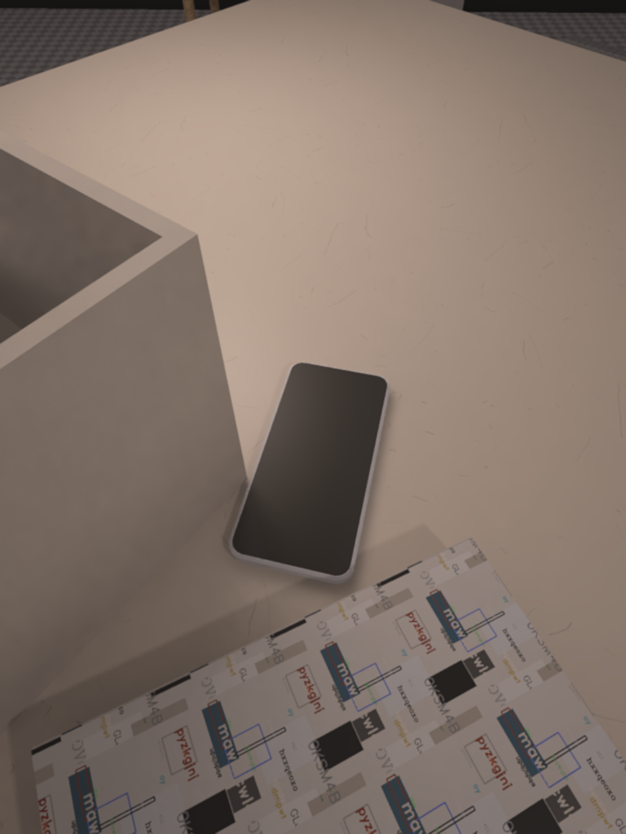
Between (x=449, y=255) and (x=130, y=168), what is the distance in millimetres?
318

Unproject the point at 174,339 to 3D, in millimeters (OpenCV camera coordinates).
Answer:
(-52, -29, 203)

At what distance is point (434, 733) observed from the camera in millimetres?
218

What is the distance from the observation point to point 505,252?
0.446m

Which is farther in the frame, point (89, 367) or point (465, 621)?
point (465, 621)

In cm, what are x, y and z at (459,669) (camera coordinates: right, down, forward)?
(6.3, 10.8, 23.2)

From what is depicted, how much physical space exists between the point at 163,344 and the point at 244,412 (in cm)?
15.4

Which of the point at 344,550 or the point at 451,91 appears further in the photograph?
the point at 451,91

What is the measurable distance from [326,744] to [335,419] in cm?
17.7

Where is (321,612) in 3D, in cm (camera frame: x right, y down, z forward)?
(0.4, 8.9, 24.6)

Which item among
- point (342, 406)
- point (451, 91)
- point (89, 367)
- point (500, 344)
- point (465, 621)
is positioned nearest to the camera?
point (89, 367)

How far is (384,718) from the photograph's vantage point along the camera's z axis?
221mm

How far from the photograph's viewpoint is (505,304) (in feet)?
1.346

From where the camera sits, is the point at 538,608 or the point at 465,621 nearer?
the point at 465,621

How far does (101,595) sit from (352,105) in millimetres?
566

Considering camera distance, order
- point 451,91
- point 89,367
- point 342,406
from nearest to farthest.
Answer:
point 89,367 < point 342,406 < point 451,91

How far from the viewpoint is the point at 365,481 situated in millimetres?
312

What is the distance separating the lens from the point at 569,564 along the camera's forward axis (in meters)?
0.291

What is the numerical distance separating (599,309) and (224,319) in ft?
0.922

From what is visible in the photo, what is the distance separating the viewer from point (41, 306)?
32.6cm

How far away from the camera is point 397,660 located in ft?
0.768

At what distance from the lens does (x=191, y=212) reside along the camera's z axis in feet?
1.573

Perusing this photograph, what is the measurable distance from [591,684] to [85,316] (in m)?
0.272
